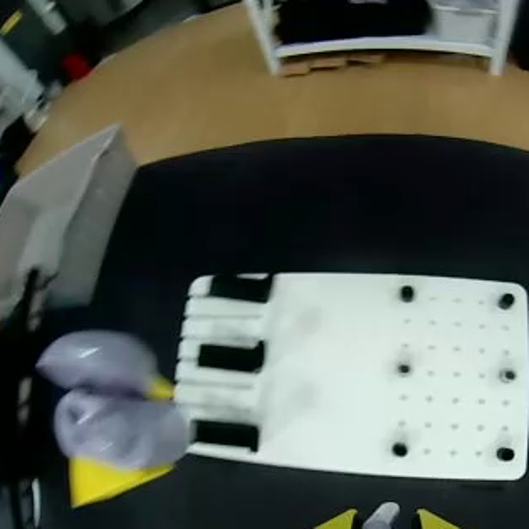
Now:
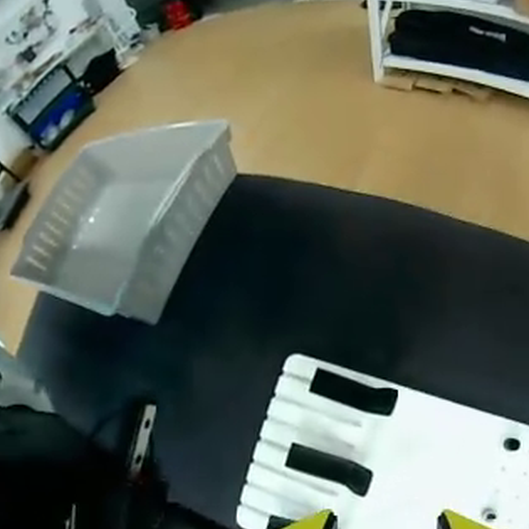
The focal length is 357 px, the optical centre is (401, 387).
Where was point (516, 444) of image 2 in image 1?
[411, 293]
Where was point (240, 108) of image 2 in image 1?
[151, 132]
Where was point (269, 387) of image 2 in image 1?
[180, 312]
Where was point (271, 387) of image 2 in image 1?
[181, 311]
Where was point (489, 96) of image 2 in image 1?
[384, 59]
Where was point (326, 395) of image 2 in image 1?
[226, 299]
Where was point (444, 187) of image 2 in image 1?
hidden
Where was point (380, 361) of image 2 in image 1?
[271, 260]
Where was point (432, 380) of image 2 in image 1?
[320, 261]
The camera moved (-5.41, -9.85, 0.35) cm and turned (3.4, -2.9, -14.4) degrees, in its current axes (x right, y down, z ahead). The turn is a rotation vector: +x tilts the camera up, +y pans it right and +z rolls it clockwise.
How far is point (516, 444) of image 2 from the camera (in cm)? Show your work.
Same point in image 1: (411, 293)
Lens distortion: too large to triangulate
Depth ≈ 27.1 cm
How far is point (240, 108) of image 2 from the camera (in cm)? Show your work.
Same point in image 1: (151, 132)
Lens distortion: too large to triangulate
Depth ≈ 133.7 cm
